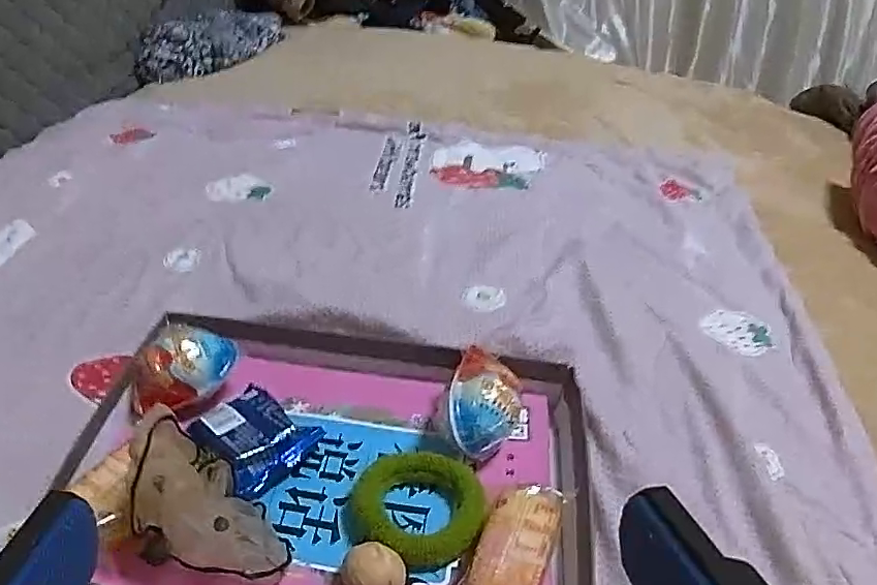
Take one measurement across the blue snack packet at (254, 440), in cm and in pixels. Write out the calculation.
True span ≈ 6.4 cm
Edges: (219, 406), (292, 476)
Apparent span = √((292 − 219)² + (476 − 406)²) = 101 px
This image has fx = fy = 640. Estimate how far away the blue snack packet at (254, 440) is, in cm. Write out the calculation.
Depth = focal length × true span / apparent span = 640 × 6.4 / 101 = 40.6 cm
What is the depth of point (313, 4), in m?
1.604
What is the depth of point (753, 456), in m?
0.379
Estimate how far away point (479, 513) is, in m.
0.341
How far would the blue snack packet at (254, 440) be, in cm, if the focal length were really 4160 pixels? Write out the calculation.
Depth = focal length × true span / apparent span = 4160 × 6.4 / 101 = 263.6 cm
